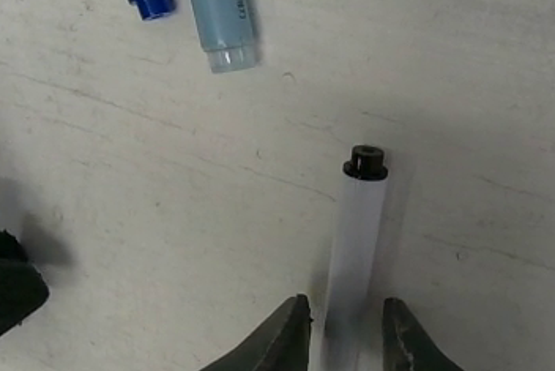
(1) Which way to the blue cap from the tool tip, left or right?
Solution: It's left for the blue cap.
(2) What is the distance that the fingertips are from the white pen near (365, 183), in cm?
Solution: The fingertips are 3.5 centimeters from the white pen near (365, 183).
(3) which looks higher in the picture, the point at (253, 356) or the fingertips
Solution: In the picture, the fingertips appear higher than the point at (253, 356).
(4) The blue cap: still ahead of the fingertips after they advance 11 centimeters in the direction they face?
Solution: nope
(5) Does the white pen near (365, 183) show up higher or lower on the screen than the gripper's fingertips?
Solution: In the image, the white pen near (365, 183) appears higher than the gripper's fingertips.
